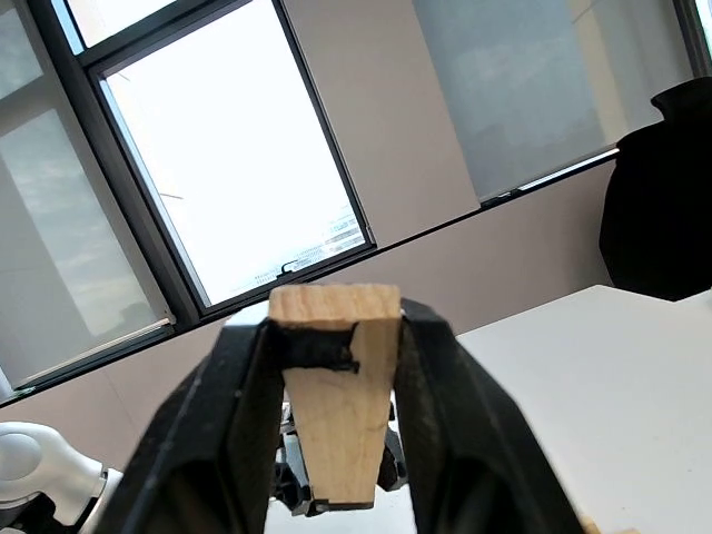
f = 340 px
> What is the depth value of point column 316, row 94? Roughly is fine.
143 cm
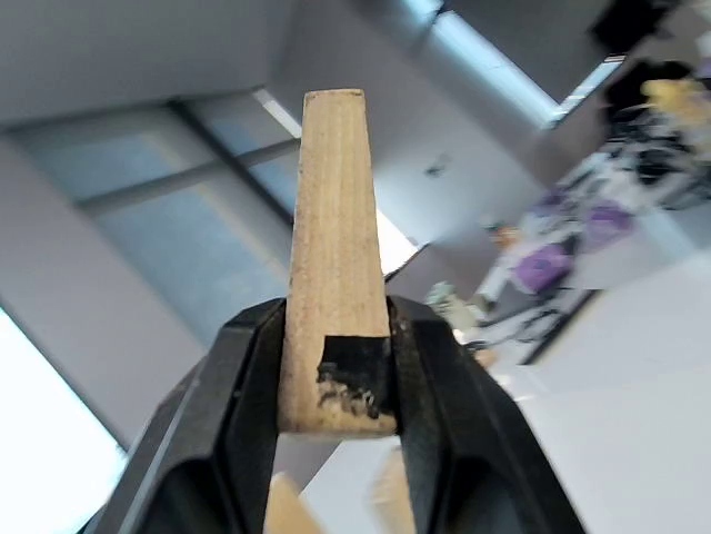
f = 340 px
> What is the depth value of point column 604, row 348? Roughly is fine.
49 cm
